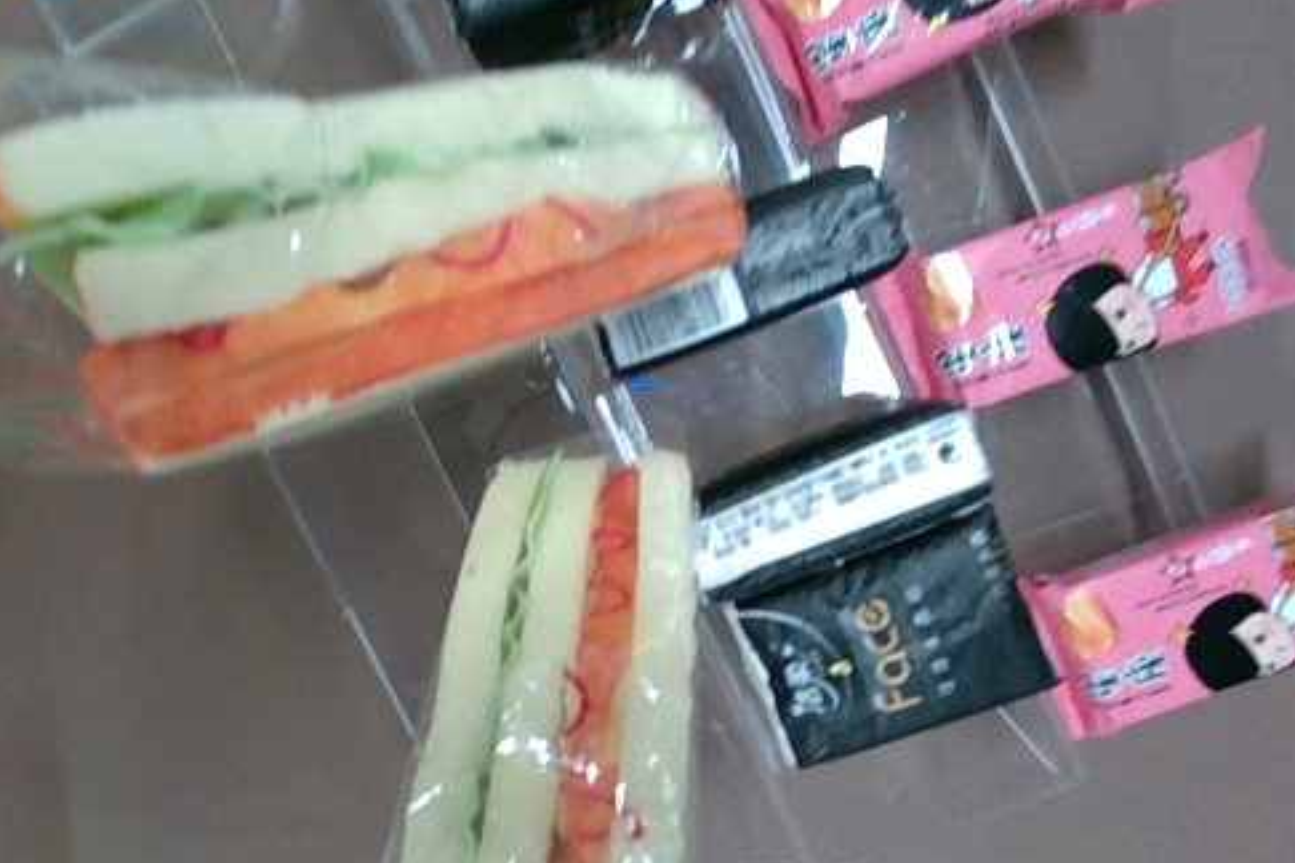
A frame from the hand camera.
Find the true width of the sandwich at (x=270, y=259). 47 millimetres.
